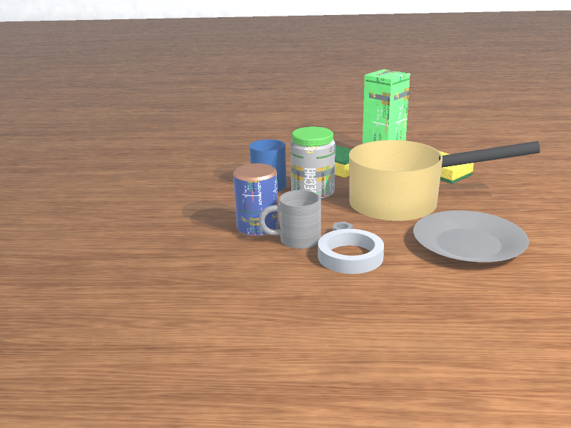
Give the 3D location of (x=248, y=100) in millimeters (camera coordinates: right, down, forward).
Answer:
(-115, -347, 1835)

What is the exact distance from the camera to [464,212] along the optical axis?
105.0 cm

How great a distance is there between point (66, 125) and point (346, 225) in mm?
985

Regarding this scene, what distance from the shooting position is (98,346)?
77.0 cm

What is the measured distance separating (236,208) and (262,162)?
0.579ft

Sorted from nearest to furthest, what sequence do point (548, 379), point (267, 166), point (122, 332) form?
point (548, 379) < point (122, 332) < point (267, 166)

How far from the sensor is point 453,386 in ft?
2.25

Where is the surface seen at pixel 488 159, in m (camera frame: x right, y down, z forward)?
(0.365, -0.098, 1.075)

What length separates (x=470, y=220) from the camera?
1.04 meters

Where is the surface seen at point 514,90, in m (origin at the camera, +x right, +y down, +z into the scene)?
(0.711, -0.383, 1.857)

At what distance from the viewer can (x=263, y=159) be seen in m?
1.17

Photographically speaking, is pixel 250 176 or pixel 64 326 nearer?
pixel 64 326

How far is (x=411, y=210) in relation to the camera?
1.06 meters

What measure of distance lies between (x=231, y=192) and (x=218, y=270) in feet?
0.99

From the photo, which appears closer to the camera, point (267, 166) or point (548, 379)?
point (548, 379)

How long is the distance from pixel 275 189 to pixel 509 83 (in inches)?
49.15

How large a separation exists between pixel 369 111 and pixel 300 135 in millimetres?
227

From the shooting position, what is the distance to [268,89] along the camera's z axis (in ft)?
6.42

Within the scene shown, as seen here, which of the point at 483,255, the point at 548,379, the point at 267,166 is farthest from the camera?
the point at 267,166

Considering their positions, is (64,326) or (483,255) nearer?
(64,326)

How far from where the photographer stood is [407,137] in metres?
1.48

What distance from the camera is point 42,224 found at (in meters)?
1.10

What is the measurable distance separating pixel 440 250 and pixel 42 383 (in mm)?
603
